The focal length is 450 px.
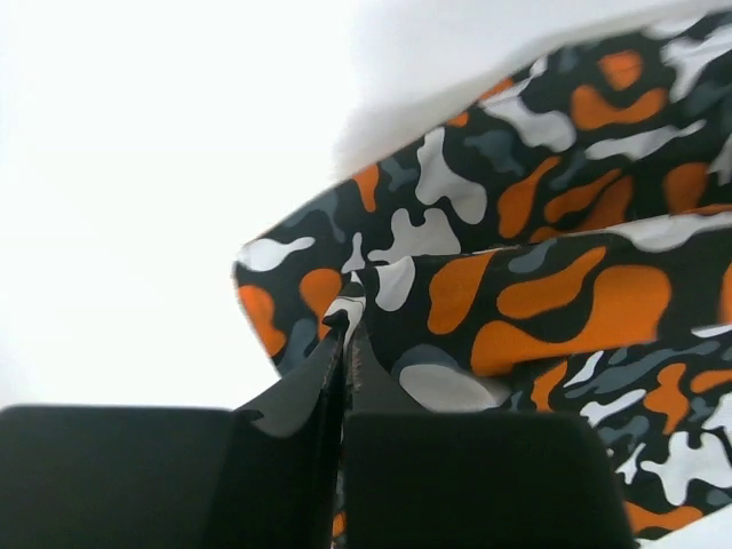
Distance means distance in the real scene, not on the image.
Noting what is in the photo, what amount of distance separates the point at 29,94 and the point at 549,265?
0.264m

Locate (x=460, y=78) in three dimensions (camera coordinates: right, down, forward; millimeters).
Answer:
(47, -100, 222)

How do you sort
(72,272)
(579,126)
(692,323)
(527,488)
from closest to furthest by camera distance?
(527,488) → (692,323) → (579,126) → (72,272)

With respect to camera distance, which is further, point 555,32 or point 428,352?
point 555,32

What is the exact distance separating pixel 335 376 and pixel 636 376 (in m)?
0.210

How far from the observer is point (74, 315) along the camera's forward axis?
0.272 metres

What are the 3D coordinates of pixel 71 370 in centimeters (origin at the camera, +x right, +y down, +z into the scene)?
(-18.9, 5.9, 28.6)

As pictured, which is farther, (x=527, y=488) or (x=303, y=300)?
(x=303, y=300)

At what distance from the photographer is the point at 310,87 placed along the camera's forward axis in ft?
0.738

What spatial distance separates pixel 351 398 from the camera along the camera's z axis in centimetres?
8.5

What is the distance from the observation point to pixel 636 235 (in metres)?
0.155

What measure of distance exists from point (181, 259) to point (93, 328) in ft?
0.252

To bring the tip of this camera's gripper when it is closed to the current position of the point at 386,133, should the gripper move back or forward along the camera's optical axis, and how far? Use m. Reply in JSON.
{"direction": "forward", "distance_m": 0.083}

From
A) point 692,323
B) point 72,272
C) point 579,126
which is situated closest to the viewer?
point 692,323

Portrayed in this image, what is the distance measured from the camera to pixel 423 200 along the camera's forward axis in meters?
0.218

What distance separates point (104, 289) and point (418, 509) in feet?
0.933

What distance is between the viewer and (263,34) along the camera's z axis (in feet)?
0.712

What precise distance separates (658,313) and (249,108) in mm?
202

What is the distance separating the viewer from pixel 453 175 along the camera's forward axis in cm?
21.5

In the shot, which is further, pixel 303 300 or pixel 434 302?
pixel 303 300

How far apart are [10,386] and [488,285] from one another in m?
0.313

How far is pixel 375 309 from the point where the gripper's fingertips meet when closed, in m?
0.014

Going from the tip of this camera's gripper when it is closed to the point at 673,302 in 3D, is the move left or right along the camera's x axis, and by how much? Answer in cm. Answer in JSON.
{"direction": "right", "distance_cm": 10.8}

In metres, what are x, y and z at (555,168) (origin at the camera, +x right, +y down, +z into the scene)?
(0.091, -0.053, 0.215)

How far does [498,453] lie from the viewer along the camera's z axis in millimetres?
32

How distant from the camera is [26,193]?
246 millimetres

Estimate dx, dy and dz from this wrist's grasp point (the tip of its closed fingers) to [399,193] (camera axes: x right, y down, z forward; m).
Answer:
(0.022, -0.058, 0.068)
